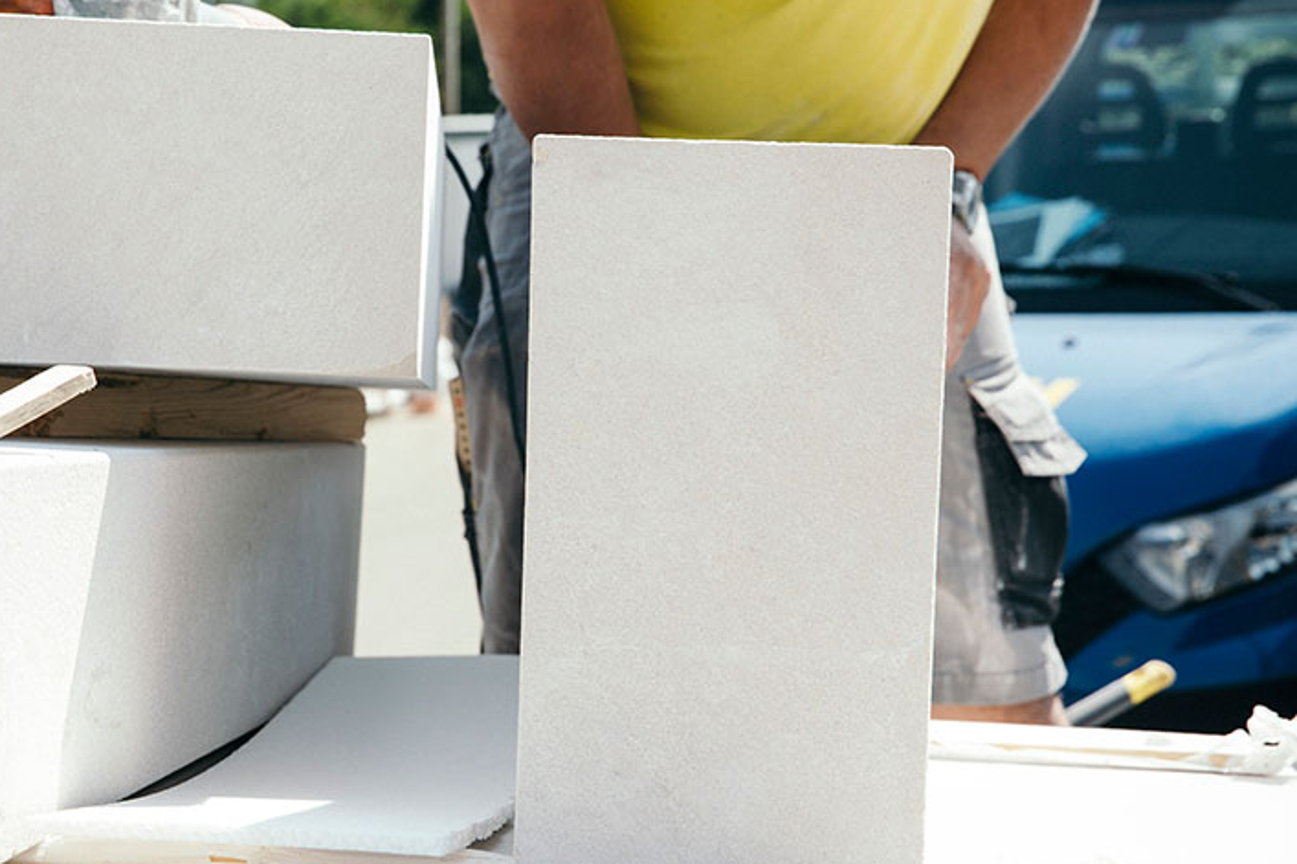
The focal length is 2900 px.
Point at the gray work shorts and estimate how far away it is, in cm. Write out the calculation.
Pixel: (973, 494)
Edges: (457, 353), (1052, 600)
Size in the image = √((1052 - 457)² + (600 - 353)²) = 644 px
Physical size ≈ 55.0 cm
Distance from the camera = focal length × physical size / size in the image = 2900 × 55.0 / 644 = 247.7 cm
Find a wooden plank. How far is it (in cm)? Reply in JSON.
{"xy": [147, 408], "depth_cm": 216.0}
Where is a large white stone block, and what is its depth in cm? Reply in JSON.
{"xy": [731, 516], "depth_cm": 174.5}
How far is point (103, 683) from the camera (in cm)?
189.8
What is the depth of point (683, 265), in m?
1.740
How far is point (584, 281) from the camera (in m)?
1.745
